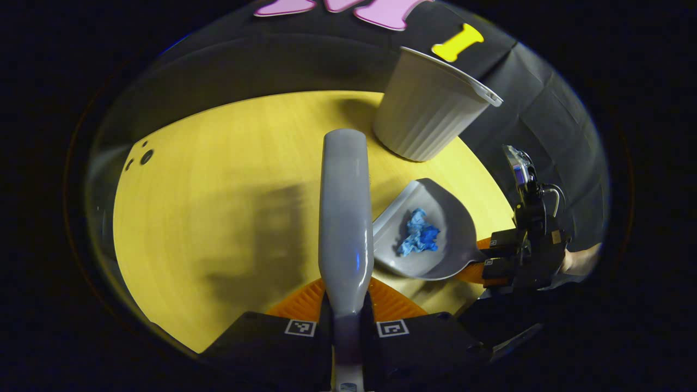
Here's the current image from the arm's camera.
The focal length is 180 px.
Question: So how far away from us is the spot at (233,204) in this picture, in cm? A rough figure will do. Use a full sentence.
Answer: Relative to the camera, the spot at (233,204) sits at a depth of 23 centimetres.

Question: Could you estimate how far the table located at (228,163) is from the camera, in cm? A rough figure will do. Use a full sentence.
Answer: The table located at (228,163) appears at a camera distance of 26 centimetres.

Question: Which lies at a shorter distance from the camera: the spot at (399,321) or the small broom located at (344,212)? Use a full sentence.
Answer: Comparing how far the spot at (399,321) and the small broom located at (344,212) are from the camera, the nearer is the spot at (399,321).

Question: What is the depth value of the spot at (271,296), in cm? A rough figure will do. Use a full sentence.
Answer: From the lens, the spot at (271,296) is about 19 centimetres away.

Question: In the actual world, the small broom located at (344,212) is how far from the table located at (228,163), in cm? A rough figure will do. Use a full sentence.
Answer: The actual distance between the small broom located at (344,212) and the table located at (228,163) is close to 28 centimetres.

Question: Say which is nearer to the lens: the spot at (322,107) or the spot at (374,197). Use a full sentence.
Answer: Depth-wise, of the spot at (322,107) and the spot at (374,197), the nearer is the spot at (374,197).

